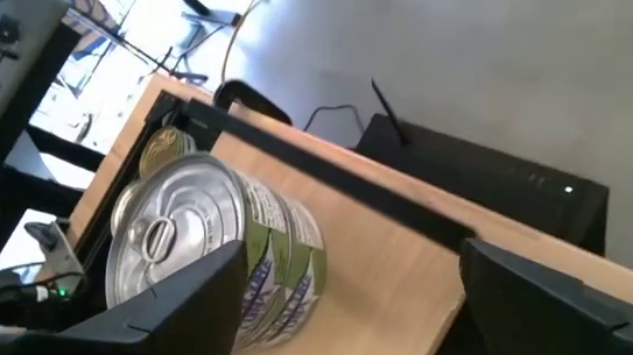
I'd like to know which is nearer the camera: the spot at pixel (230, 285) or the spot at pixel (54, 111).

the spot at pixel (230, 285)

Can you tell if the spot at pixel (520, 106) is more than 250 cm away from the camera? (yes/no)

no

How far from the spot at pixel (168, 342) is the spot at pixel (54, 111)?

339 cm

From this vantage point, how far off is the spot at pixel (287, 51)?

185 cm

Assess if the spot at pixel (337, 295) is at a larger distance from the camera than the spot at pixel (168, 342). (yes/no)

yes

